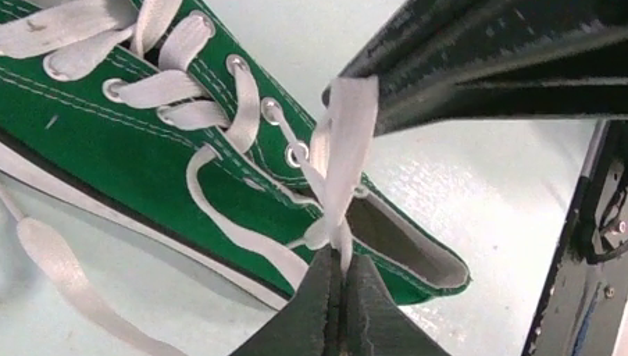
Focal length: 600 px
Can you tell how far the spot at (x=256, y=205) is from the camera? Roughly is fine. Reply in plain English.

The estimated depth of the spot at (x=256, y=205) from the camera is 21 cm.

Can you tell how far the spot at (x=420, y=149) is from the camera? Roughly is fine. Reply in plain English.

The estimated depth of the spot at (x=420, y=149) from the camera is 34 cm.

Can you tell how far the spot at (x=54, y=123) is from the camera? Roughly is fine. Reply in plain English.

The estimated depth of the spot at (x=54, y=123) from the camera is 19 cm.

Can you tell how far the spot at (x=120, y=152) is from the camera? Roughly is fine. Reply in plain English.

The estimated depth of the spot at (x=120, y=152) from the camera is 20 cm.

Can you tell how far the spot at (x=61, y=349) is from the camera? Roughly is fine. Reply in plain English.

The estimated depth of the spot at (x=61, y=349) from the camera is 22 cm.

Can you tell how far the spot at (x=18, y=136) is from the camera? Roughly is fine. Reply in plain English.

The estimated depth of the spot at (x=18, y=136) from the camera is 19 cm.

